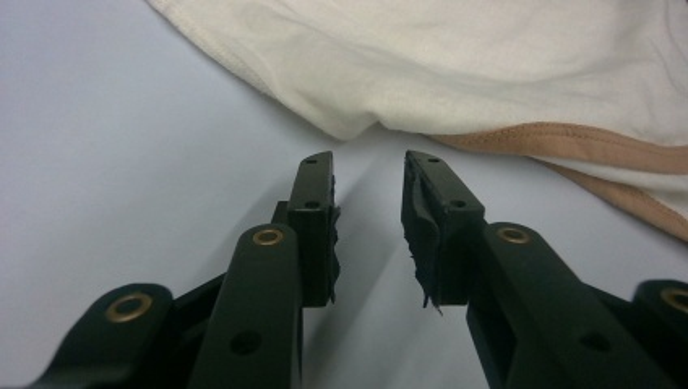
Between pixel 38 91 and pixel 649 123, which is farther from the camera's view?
pixel 649 123

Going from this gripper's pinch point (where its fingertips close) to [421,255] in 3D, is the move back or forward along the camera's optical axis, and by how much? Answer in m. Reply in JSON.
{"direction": "back", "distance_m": 0.026}

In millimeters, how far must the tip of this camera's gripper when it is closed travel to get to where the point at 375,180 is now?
14

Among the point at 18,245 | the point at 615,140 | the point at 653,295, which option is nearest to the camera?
the point at 653,295

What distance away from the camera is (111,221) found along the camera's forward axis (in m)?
0.102

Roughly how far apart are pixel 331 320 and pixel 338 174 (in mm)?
48

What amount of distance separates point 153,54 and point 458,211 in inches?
4.62

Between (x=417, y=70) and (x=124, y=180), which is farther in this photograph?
(x=417, y=70)

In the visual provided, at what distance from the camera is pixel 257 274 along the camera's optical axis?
2.49 inches

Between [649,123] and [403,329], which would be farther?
[649,123]

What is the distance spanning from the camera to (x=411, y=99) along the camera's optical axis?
4.62 inches

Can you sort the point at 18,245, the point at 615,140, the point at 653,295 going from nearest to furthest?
the point at 653,295 < the point at 18,245 < the point at 615,140

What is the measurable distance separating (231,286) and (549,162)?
129 millimetres

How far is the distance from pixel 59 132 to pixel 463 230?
0.122 m

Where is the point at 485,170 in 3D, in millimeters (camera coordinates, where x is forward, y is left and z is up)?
(127, -51, 9)

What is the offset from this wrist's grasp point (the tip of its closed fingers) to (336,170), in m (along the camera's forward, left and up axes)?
(0.011, 0.012, 0.010)

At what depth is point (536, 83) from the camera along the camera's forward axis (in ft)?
0.477

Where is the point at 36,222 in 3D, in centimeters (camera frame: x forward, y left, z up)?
(9.9, 8.7, -0.8)

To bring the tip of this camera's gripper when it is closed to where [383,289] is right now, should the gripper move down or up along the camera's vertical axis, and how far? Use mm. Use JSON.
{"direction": "down", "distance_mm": 28}

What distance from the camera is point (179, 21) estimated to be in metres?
0.131

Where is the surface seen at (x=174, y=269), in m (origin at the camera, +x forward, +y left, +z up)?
(0.101, 0.049, -0.022)

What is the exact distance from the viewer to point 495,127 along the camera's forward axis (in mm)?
117

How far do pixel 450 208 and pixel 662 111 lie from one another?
147 mm

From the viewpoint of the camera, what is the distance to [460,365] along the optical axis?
107mm

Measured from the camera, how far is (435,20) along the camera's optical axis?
0.509 feet

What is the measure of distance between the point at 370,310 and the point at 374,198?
1.44 inches

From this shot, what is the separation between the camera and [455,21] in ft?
0.515
